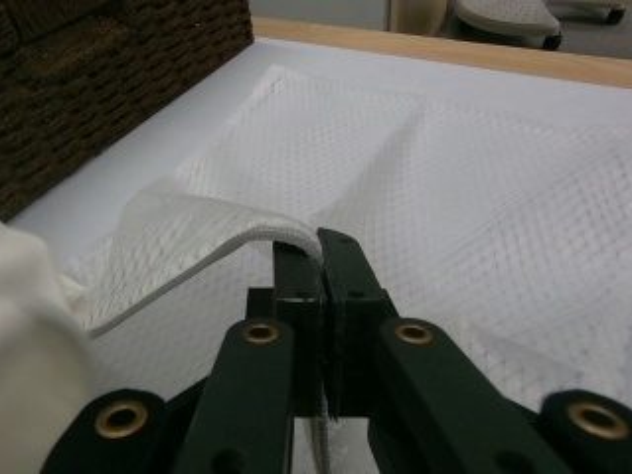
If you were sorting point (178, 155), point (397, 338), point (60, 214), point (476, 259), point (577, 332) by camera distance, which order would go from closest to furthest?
point (397, 338), point (577, 332), point (476, 259), point (60, 214), point (178, 155)

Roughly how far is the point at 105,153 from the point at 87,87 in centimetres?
4.9

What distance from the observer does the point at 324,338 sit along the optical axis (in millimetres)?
86

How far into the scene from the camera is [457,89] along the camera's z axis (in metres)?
0.334

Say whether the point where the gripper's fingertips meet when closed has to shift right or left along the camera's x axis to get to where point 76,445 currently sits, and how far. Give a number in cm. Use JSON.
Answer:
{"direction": "left", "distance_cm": 2.8}

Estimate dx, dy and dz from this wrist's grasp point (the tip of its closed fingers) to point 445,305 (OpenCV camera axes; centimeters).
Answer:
(6.1, 2.5, 9.2)

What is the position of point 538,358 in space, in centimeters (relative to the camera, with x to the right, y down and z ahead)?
(9.1, 5.0, 18.5)

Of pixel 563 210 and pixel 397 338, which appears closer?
pixel 397 338

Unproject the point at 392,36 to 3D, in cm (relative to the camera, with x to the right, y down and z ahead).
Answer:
(7.3, -19.5, 42.5)

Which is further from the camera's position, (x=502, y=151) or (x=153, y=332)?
(x=502, y=151)

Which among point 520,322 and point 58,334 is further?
point 520,322

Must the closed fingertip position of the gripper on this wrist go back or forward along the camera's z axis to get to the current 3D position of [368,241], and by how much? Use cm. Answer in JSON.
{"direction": "forward", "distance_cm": 12.1}

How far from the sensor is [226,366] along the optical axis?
0.208 ft

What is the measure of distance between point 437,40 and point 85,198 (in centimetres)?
34.1

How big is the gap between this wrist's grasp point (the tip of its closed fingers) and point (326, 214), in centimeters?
13.9

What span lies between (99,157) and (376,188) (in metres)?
0.207

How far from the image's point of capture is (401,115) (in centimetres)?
31.4

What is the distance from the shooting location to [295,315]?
0.268ft

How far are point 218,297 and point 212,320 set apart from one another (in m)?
0.014

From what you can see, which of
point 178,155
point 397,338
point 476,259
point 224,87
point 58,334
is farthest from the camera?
point 224,87

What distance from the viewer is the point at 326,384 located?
86mm

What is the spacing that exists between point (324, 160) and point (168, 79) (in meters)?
0.161

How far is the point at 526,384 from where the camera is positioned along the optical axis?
17.7 cm

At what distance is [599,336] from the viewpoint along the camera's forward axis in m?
0.190

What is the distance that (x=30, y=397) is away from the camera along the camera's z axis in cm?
10.5

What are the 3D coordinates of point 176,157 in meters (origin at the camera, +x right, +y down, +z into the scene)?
(-0.101, -0.058, 0.302)

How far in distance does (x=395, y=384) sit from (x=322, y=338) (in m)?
0.022
